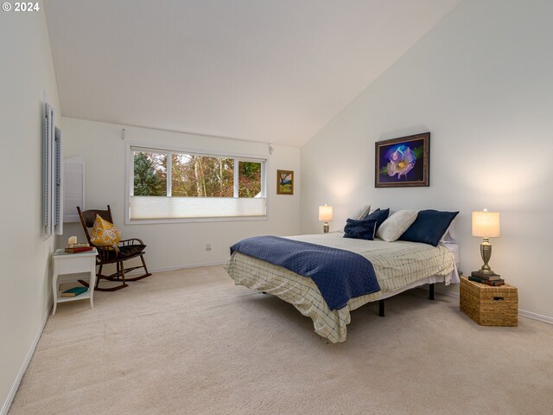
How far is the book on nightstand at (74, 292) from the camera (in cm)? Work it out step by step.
Opposite edges: (61, 296), (88, 287)
True span: about 29.3 cm
Span in pixels = sqrt((88 - 61)^2 + (296 - 287)^2) = 28 px
Focal length: about 290 px
Distance from the camera = focal length * true span / span in pixels = 290 * 29.3 / 28 = 303.5 cm
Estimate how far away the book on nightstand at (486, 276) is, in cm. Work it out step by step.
Opposite edges: (471, 273), (500, 276)
True span: about 27.5 cm
Span in pixels = sqrt((500 - 471)^2 + (276 - 273)^2) = 29 px
Distance from the camera = focal length * true span / span in pixels = 290 * 27.5 / 29 = 275.0 cm
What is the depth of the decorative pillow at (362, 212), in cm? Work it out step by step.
Opposite edges: (355, 219), (370, 205)
True span: about 29.9 cm
Span in pixels = sqrt((370 - 355)^2 + (219 - 205)^2) = 21 px
Distance from the camera = focal length * true span / span in pixels = 290 * 29.9 / 21 = 412.9 cm
